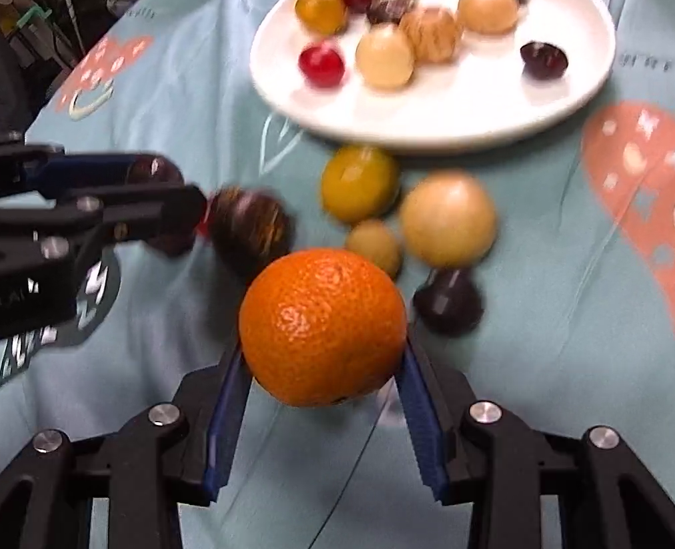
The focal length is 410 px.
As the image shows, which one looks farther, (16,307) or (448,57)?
(448,57)

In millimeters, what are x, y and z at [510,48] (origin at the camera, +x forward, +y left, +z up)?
(229, -120, 150)

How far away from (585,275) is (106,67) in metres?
0.51

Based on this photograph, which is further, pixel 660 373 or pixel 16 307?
pixel 660 373

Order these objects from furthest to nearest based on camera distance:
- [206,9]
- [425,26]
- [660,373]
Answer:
[206,9], [425,26], [660,373]

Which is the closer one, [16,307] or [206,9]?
[16,307]

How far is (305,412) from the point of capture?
181 millimetres

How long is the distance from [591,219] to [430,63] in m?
0.15

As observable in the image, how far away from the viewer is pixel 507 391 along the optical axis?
161mm

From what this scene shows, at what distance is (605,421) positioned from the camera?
14.1cm

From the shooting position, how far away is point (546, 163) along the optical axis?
7.64 inches

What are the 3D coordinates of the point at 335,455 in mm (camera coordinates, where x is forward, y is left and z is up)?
(169, 0, -80)

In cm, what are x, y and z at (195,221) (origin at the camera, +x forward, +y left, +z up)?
(14.0, 5.1, 1.9)

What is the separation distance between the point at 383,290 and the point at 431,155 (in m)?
0.13

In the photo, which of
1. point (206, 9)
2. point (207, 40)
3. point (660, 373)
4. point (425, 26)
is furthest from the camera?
point (206, 9)

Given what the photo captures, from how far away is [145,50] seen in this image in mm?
374

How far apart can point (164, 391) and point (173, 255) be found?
83 mm

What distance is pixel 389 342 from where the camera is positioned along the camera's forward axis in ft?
0.34

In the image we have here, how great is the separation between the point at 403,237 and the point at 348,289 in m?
0.09

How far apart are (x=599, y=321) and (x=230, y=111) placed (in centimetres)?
26.8

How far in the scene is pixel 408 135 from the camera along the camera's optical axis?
0.18m

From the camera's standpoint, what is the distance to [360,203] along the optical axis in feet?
0.63

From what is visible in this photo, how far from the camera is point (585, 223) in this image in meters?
0.18
